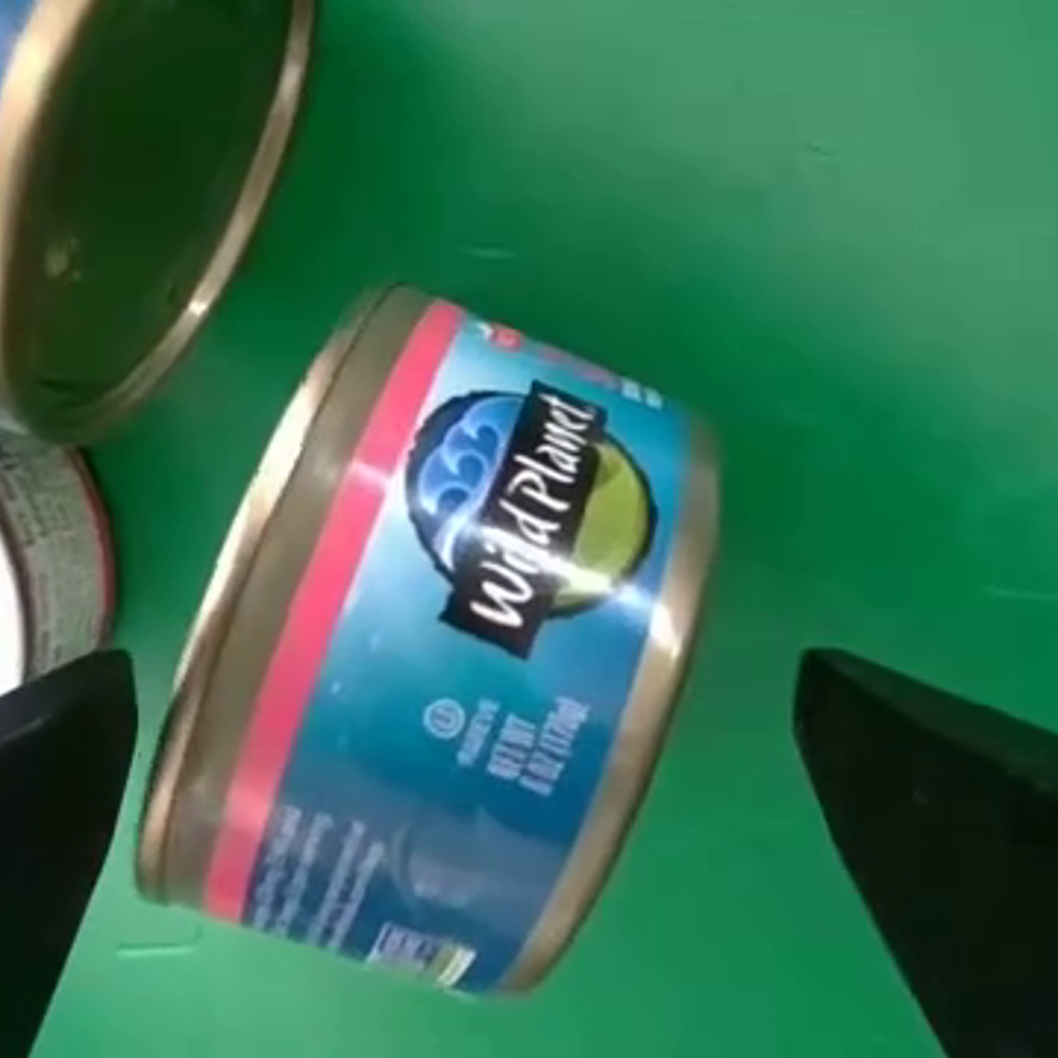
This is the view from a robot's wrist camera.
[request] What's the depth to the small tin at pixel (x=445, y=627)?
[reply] Roughly 8.7 cm.
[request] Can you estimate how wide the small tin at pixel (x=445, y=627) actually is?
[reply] Roughly 4.4 cm.
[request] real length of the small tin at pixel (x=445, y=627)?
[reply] Roughly 6.9 cm.
